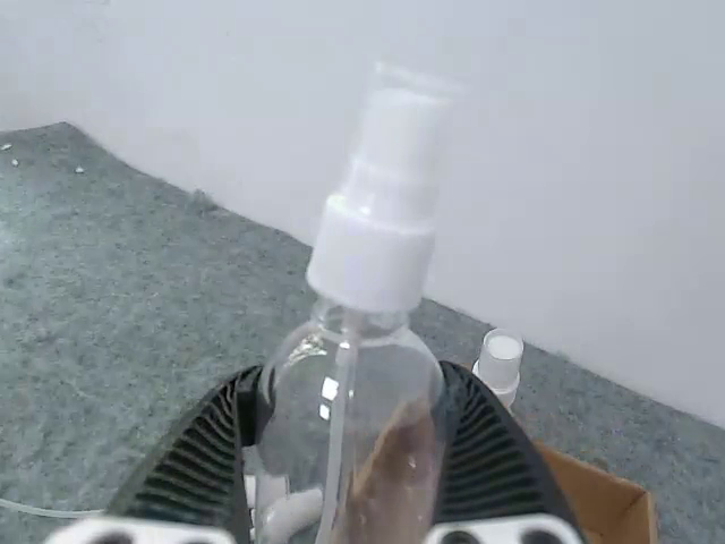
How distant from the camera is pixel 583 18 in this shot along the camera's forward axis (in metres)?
0.334

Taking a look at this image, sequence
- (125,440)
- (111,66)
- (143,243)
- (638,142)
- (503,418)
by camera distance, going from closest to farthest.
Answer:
(503,418) → (125,440) → (638,142) → (143,243) → (111,66)

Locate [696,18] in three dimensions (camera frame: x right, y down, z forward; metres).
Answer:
(0.195, -0.154, 0.307)

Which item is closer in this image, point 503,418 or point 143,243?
point 503,418

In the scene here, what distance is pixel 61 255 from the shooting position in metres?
0.439

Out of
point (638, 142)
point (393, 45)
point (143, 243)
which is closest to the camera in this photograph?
point (638, 142)

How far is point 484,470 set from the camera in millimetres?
89

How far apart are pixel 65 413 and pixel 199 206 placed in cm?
27.3

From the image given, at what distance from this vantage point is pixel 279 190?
0.508 metres

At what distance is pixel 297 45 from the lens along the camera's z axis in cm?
43.4

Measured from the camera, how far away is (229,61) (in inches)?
18.54

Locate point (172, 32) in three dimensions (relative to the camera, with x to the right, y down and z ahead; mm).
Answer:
(-190, -227, 485)

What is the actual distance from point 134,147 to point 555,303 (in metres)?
0.476

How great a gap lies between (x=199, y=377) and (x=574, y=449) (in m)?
0.270

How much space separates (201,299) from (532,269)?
275mm

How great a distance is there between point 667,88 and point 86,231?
483 mm

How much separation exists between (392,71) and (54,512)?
36.6cm

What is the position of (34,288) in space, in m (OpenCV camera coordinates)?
(-0.266, 0.012, 0.402)

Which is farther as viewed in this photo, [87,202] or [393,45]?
[87,202]

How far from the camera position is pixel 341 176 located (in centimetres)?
46.9

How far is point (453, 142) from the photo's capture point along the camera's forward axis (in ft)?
1.334

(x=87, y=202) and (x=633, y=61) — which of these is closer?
(x=633, y=61)

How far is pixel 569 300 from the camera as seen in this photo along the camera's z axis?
420 millimetres
